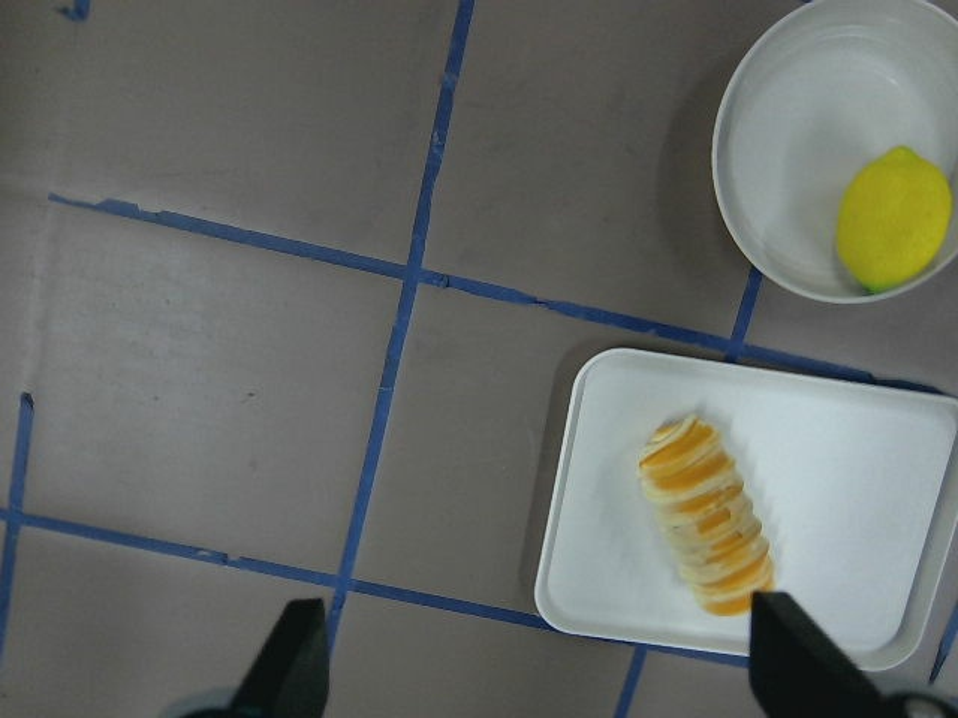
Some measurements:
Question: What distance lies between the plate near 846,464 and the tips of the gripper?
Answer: Approx. 441 mm

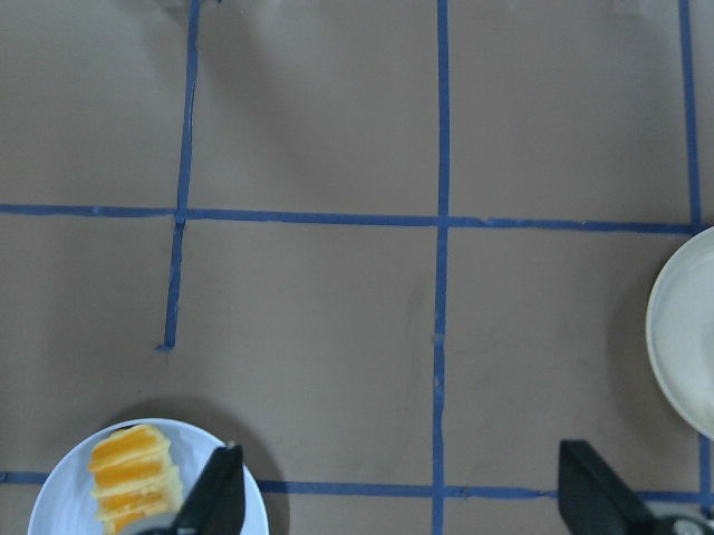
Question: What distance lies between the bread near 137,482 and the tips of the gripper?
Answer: Approx. 334 mm

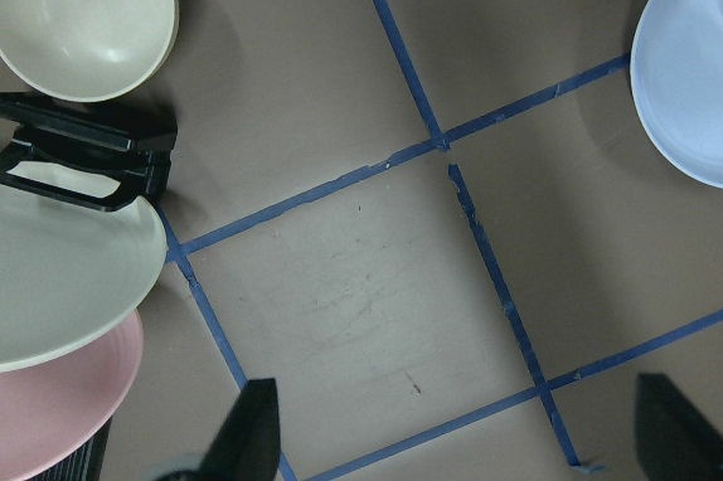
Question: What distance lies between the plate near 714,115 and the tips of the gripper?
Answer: Approx. 420 mm

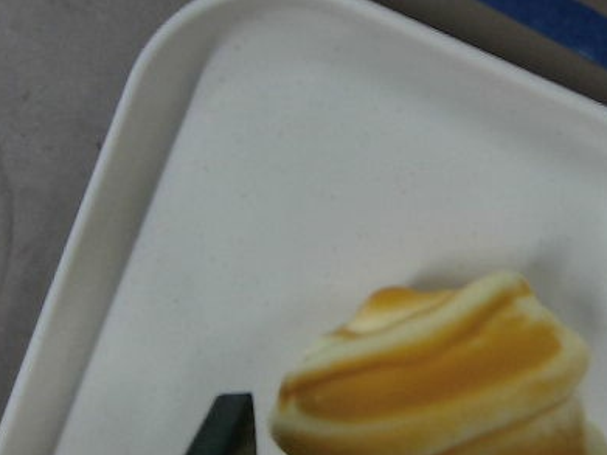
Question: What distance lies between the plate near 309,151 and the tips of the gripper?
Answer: Approx. 66 mm

